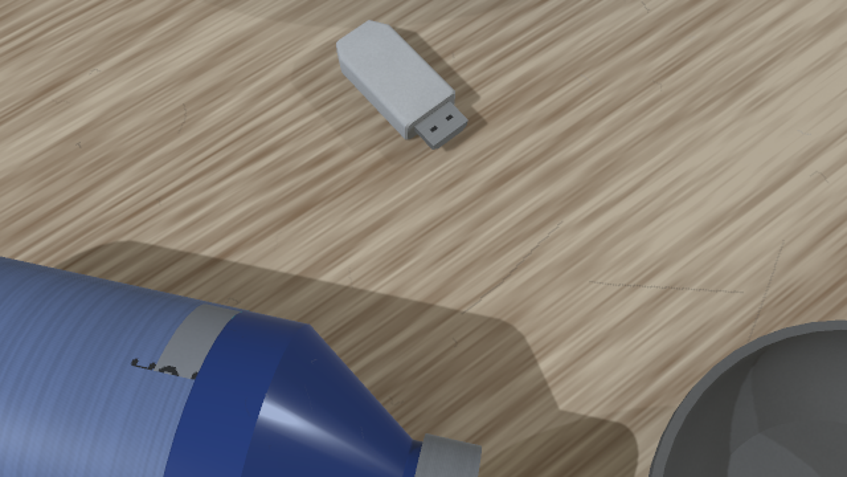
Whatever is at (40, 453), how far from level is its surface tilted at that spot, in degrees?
19 degrees.

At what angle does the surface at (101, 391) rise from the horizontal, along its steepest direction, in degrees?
4 degrees.

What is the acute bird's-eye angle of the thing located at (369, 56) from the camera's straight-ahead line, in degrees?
42 degrees.

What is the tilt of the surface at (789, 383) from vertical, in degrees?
48 degrees.

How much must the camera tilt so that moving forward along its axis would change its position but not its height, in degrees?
67 degrees.

